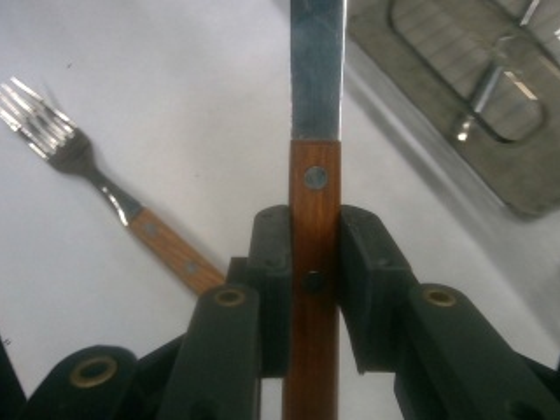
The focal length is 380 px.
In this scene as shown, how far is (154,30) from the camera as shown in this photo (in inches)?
8.83

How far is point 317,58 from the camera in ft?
0.298

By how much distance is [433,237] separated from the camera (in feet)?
0.609

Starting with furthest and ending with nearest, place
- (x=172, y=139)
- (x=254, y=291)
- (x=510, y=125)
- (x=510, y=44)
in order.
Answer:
(x=172, y=139), (x=510, y=125), (x=510, y=44), (x=254, y=291)

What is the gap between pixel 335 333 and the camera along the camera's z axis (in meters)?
0.091

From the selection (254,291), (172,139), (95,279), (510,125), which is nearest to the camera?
(254,291)

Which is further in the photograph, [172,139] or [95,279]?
[172,139]

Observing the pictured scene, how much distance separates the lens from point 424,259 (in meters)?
0.183

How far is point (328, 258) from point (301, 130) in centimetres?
3.1

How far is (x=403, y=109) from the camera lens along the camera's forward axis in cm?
20.5

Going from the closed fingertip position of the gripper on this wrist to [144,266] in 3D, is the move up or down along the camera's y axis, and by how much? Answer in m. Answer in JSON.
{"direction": "down", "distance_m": 0.019}

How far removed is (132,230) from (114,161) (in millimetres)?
46

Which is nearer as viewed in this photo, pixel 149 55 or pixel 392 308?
pixel 392 308

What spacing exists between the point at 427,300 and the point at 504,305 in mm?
135

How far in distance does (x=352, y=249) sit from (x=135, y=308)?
0.439ft

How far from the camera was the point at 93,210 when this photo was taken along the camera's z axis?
19.4cm

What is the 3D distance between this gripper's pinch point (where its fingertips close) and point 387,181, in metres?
0.097

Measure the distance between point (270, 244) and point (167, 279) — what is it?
0.116 m

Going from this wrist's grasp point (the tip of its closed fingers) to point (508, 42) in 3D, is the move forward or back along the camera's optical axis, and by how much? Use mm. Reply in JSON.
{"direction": "forward", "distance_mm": 19}

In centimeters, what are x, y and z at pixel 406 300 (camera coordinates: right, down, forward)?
(2.4, 1.7, 7.0)

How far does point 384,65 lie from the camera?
20.6cm

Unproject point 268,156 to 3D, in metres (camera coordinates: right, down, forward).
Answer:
(-0.006, -0.028, 0.200)

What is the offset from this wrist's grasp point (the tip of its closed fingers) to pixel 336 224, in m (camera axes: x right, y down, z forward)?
(0.005, -0.005, -0.021)

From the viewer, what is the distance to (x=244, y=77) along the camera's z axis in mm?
214

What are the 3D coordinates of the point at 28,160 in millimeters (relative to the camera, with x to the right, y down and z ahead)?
(-135, -27, 203)

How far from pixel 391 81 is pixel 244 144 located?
0.088 m

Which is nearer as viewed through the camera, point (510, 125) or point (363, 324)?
point (363, 324)
